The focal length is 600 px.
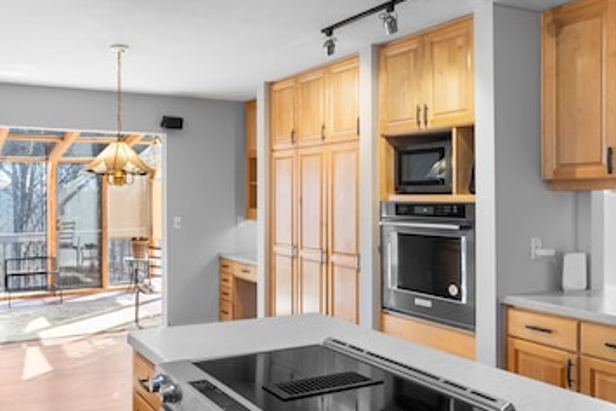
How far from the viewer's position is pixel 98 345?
5.46 meters

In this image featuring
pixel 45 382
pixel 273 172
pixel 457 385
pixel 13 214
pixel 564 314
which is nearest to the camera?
pixel 457 385

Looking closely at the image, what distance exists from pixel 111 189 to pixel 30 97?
13.2 feet

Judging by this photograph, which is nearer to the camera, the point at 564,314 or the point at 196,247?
the point at 564,314

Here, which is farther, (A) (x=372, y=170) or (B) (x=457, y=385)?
(A) (x=372, y=170)

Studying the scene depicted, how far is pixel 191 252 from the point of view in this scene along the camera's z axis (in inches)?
240

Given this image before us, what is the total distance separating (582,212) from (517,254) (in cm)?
55

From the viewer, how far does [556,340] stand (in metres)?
3.02

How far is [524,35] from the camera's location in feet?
11.1

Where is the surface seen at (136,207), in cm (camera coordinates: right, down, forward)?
(-273, 3, 921)

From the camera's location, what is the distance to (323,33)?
3761 mm

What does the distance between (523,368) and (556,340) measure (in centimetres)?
26

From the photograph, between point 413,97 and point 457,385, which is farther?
point 413,97

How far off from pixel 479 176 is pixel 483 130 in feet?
0.78

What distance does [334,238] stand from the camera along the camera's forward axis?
4422 millimetres

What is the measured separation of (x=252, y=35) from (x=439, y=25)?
1.12 meters

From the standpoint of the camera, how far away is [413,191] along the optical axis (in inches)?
153

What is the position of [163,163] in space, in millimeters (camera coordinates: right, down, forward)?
(-1473, -425, 5955)

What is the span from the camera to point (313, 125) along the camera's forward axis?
4708mm

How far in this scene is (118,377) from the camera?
4505 mm

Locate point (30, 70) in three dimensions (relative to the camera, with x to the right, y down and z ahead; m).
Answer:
(-2.20, -1.08, 4.49)

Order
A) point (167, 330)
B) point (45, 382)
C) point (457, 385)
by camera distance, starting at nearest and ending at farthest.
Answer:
point (457, 385)
point (167, 330)
point (45, 382)

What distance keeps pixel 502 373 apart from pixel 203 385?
34.6 inches
